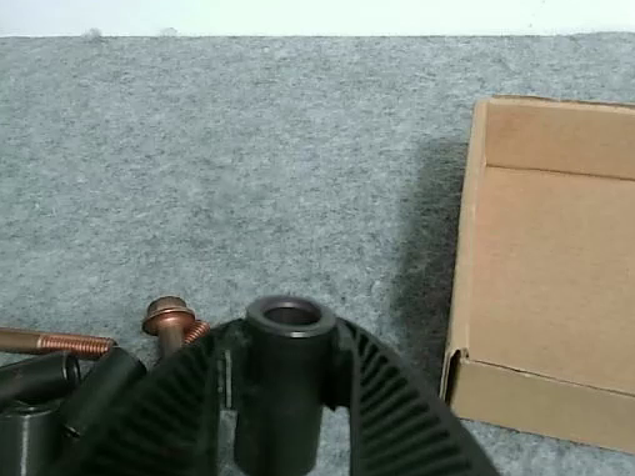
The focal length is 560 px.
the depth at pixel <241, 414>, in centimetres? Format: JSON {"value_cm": 12.6}
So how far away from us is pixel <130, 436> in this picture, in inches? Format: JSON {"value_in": 3.3}
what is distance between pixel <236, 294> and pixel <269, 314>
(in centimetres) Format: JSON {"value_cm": 12.6}
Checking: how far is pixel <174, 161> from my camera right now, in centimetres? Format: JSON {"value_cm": 32.2}
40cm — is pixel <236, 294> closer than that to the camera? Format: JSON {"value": true}
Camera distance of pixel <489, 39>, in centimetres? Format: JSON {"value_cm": 40.0}
